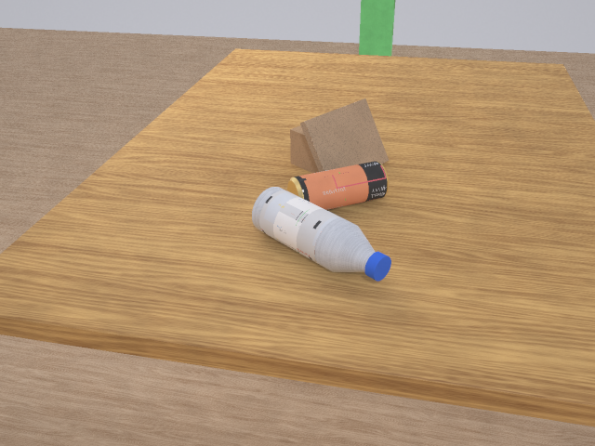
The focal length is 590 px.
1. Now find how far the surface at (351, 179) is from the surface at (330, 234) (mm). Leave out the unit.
157
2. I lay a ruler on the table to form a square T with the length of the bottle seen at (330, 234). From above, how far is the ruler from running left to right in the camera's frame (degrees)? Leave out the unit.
43
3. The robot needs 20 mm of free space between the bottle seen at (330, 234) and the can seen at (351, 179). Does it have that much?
no
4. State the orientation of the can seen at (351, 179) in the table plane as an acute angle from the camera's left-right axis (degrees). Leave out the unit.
22
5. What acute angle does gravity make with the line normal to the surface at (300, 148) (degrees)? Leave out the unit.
90
